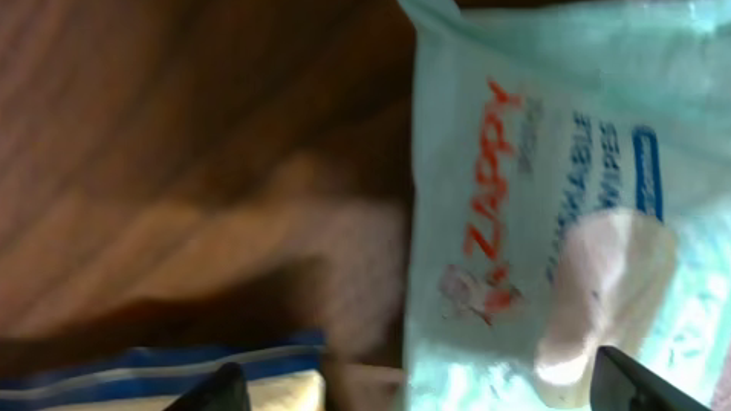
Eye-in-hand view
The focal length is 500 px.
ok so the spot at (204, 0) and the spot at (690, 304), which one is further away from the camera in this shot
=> spot at (204, 0)
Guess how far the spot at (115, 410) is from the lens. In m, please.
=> 0.141
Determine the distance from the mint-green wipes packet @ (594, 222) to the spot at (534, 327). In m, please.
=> 0.024
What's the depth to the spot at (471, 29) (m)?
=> 0.102
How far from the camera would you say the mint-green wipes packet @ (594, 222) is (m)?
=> 0.089
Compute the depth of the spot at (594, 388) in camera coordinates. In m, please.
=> 0.087
